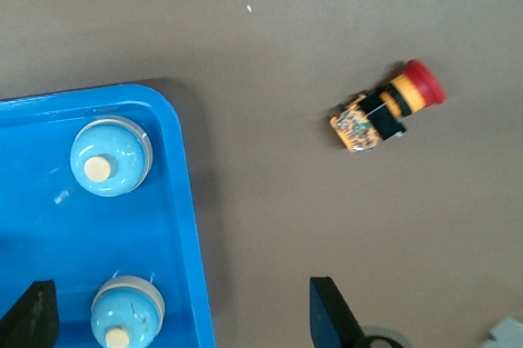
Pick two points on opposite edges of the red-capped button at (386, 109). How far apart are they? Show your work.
Real size ≈ 7.7 cm
Edges: (340, 140), (435, 77)
Size in pixels = sqrt((435 - 340)^2 + (140 - 77)^2) = 114 px
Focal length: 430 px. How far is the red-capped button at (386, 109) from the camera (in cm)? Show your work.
Depth = focal length * real size / size in pixels = 430 * 7.7 / 114 = 29.0 cm
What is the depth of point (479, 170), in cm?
34.0
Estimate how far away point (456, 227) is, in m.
0.352
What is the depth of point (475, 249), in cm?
35.5
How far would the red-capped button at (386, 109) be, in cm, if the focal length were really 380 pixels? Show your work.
Depth = focal length * real size / size in pixels = 380 * 7.7 / 114 = 25.7 cm
